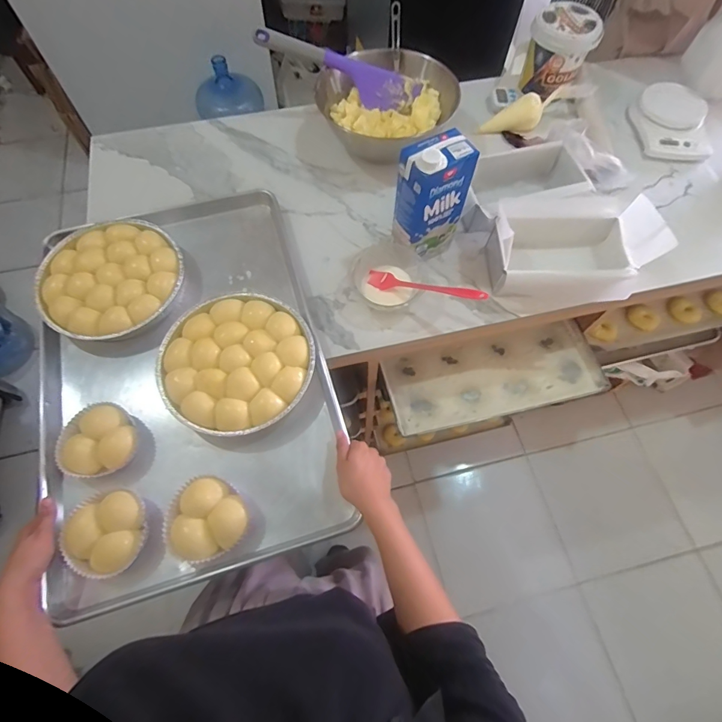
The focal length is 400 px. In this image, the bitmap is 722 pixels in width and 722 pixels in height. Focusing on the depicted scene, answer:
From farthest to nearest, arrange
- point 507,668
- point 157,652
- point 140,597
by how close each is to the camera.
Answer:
point 507,668 → point 140,597 → point 157,652

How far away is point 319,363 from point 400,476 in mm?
787

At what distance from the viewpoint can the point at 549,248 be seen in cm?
71.6

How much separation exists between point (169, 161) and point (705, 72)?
1.104m

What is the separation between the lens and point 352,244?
2.352ft

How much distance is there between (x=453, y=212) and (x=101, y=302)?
54.7cm

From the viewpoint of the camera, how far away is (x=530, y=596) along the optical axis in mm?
1213

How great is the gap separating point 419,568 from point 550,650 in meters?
1.025

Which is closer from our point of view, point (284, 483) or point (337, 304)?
point (284, 483)

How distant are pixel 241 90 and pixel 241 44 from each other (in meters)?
0.142

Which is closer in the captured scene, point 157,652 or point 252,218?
point 157,652

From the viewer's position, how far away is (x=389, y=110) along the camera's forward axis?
0.795m

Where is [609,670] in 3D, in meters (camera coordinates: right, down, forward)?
(0.663, 0.824, 1.074)

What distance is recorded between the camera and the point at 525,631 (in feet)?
3.864

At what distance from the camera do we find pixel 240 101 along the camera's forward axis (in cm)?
156.0

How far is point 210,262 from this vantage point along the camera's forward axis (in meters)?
0.682

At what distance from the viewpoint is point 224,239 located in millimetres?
703

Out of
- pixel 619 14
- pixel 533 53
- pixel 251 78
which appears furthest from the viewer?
pixel 251 78

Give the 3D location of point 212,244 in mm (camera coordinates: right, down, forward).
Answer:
(-256, -201, 697)

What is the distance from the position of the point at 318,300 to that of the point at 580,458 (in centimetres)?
115.5

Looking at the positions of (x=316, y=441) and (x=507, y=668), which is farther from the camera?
(x=507, y=668)

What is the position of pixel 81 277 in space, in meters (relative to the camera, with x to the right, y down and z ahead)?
(-0.425, -0.127, 0.614)

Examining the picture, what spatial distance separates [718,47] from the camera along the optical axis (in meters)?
0.800
